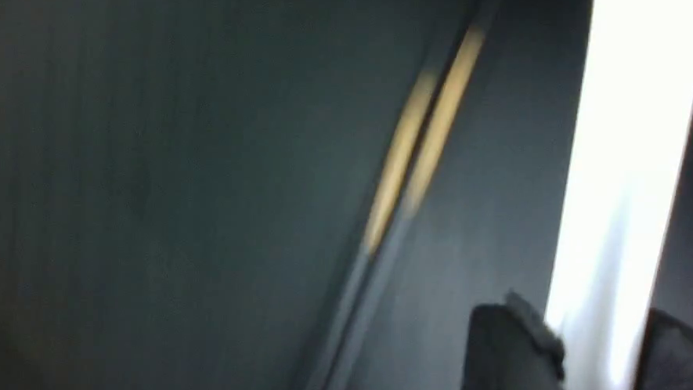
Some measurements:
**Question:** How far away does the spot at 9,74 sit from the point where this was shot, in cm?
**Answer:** The spot at 9,74 sits about 23.9 cm away.

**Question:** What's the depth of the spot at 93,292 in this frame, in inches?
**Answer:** It's about 9.4 in away.

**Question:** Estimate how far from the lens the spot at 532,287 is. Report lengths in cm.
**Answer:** It's about 24.9 cm away.

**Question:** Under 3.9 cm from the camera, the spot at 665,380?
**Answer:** No.

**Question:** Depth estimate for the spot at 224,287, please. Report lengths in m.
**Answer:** It's roughly 0.242 m from the lens.

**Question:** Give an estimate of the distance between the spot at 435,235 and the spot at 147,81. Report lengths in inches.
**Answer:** It comes to 4.5 in.

